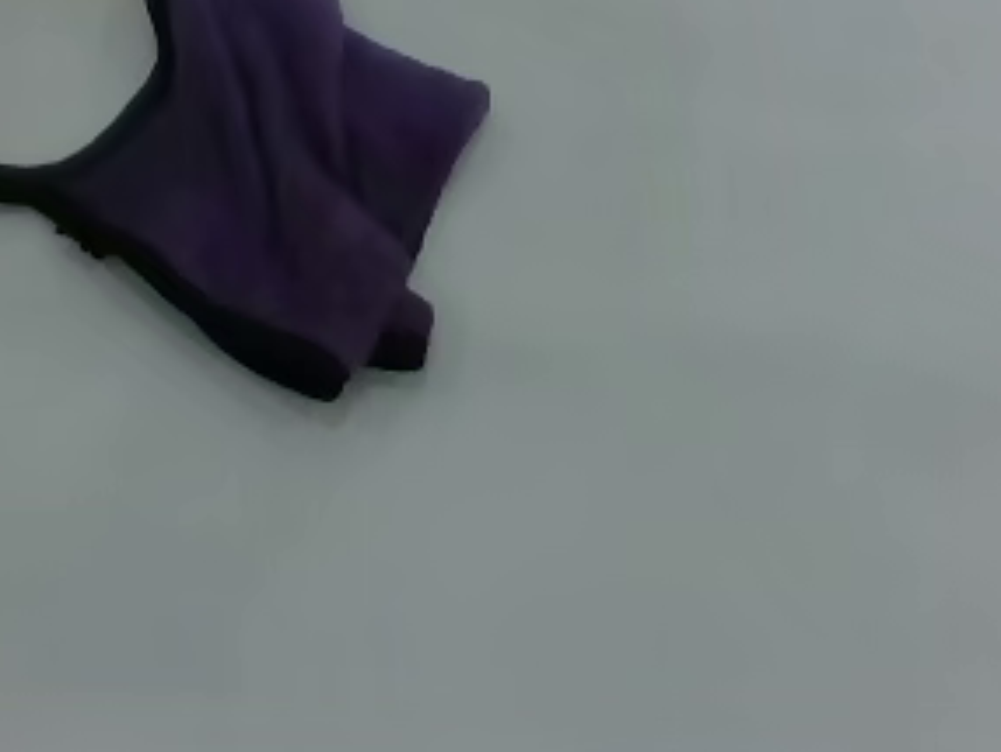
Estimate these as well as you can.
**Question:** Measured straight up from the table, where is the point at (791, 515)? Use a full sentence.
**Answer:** Relative to the table, the height of the point at (791, 515) is 0.0 centimeters.

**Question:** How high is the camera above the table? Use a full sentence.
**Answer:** The camera is 46.5 centimeters above the table.

